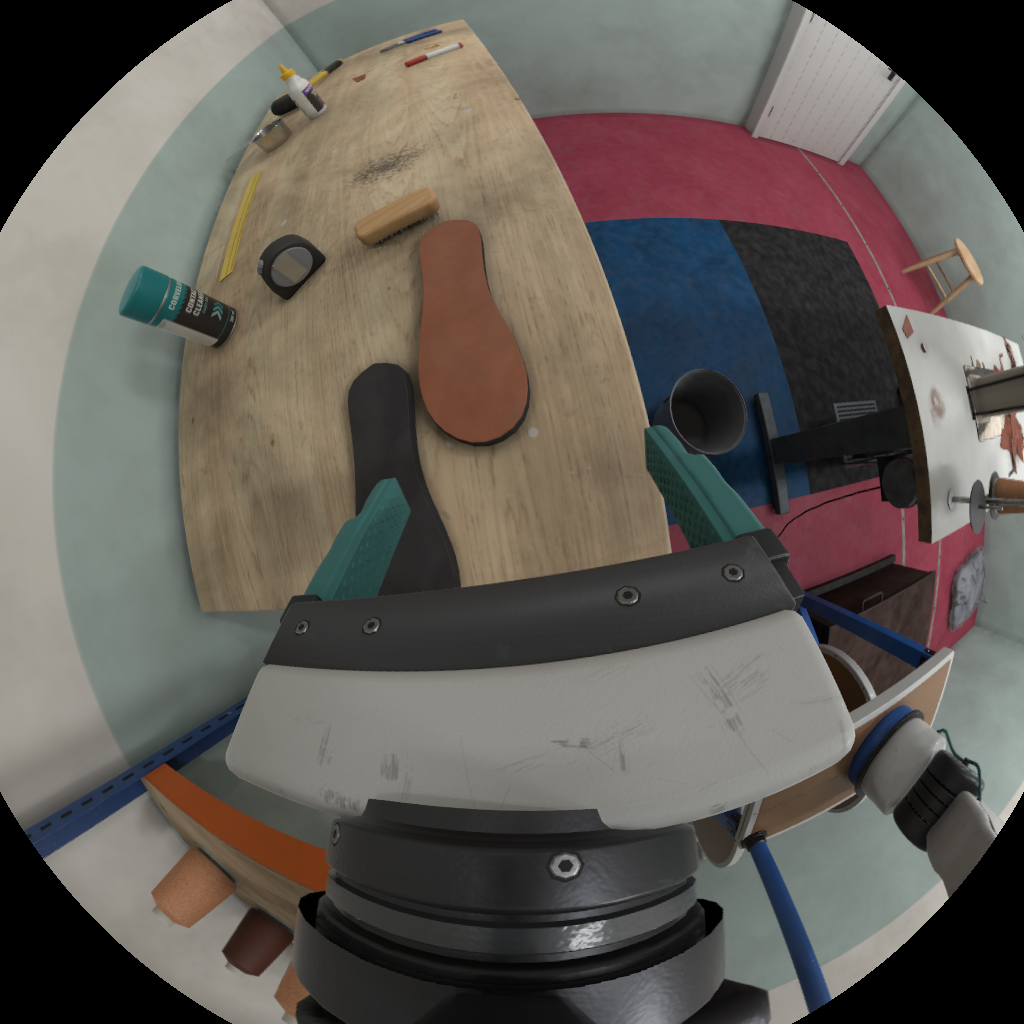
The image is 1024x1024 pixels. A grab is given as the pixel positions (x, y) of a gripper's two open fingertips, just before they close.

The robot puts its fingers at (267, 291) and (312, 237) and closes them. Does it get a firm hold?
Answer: Yes

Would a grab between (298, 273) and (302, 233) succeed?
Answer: Yes

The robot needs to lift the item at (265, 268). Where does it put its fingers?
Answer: [[264, 291], [314, 237]]

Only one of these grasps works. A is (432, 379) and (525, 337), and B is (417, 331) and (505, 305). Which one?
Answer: B

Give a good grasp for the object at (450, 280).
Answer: [[414, 337], [506, 303]]

